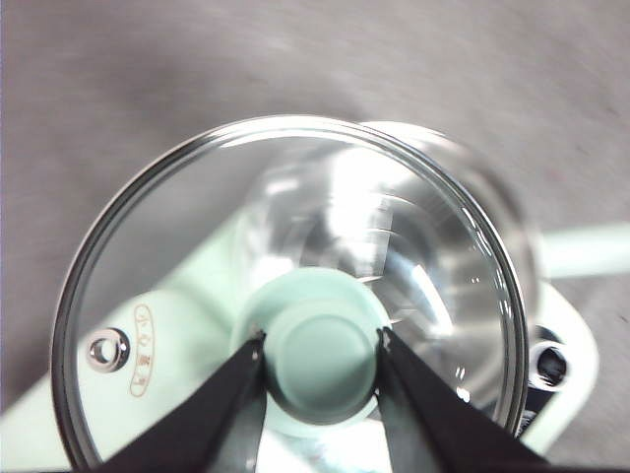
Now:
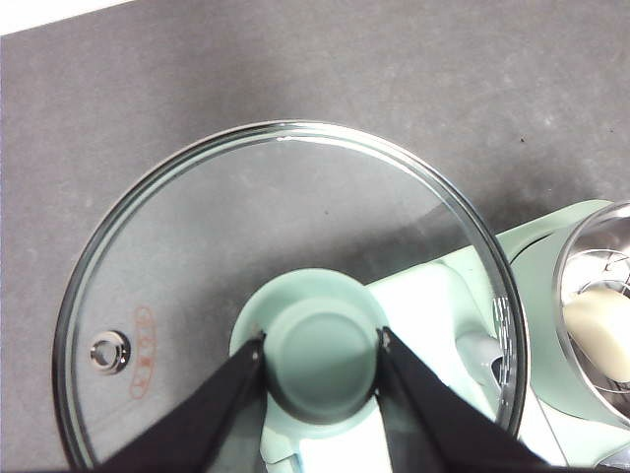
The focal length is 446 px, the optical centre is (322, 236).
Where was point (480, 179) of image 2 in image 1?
hidden
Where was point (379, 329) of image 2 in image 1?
on the gripper
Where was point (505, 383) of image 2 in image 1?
moved
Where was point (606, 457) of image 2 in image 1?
hidden
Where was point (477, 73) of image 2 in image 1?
[186, 17]
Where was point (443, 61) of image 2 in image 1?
[139, 17]
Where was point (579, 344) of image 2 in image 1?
hidden
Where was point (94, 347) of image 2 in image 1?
moved
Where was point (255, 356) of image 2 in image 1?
on the gripper
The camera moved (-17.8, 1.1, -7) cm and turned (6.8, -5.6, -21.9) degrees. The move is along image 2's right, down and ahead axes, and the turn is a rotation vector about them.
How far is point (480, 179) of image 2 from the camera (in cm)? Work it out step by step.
Same point in image 1: hidden, so can't triangulate
Depth ≈ 45.7 cm
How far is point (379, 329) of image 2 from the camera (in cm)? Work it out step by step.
Same point in image 1: it moves with the camera, so can't triangulate
Depth ≈ 11.7 cm
